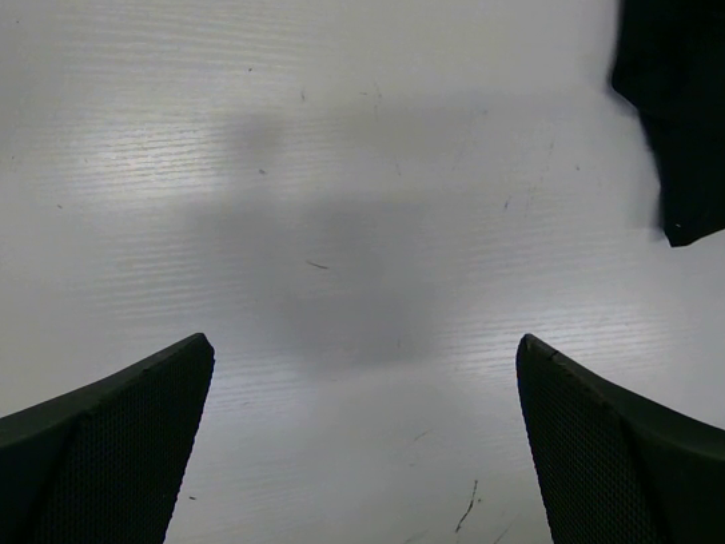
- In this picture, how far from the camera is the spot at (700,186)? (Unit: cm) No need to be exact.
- 32 cm or so.
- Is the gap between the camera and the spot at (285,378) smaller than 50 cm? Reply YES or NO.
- YES
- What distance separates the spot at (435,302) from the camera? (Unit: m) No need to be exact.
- Depth: 0.31 m.
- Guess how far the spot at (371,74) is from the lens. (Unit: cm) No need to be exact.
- Roughly 27 cm from the viewpoint.
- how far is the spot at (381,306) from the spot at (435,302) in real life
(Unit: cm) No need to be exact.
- Approximately 3 cm.
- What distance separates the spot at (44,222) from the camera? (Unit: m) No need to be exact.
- It's 0.26 m away.
